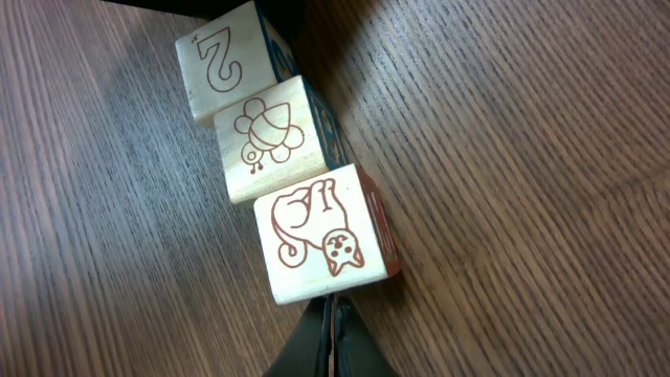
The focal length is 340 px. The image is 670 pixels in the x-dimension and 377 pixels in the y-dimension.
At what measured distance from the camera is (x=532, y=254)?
10.1 cm

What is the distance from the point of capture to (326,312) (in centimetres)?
8.3

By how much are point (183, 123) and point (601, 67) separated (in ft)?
0.488

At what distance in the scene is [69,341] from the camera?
0.498ft

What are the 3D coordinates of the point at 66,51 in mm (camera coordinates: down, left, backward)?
(-68, 133, -168)

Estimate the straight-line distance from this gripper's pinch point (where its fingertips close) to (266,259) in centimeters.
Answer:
2.5

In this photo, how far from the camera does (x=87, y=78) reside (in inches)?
6.39

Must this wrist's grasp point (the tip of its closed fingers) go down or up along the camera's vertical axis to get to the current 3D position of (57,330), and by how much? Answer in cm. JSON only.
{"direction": "down", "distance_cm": 3.1}

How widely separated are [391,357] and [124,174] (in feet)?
0.439

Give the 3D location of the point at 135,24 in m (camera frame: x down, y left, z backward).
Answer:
(-0.075, 0.091, -0.156)

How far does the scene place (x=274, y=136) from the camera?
93mm

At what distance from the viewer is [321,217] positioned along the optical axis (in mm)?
84

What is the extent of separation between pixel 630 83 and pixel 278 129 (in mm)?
102

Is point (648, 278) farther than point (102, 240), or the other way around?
point (102, 240)

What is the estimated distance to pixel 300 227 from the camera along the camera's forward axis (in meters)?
0.085

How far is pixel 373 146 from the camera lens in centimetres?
11.8

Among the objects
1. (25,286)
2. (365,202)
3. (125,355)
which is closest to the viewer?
(365,202)

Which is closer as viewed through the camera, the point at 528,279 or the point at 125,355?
the point at 528,279

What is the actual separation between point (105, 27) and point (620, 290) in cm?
22.7

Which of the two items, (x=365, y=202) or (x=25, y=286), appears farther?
(x=25, y=286)

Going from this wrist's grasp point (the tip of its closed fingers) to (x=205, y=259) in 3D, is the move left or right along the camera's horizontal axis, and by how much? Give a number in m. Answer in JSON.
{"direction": "left", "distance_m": 0.050}

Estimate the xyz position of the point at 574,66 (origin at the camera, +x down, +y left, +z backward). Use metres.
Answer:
(-0.037, -0.073, -0.102)

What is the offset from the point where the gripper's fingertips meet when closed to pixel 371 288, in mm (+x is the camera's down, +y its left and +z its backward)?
(-1, -13, -19)

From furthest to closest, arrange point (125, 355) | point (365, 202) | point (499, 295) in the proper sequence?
1. point (125, 355)
2. point (499, 295)
3. point (365, 202)

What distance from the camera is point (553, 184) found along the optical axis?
3.96 inches

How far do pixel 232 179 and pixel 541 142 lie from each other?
92 mm
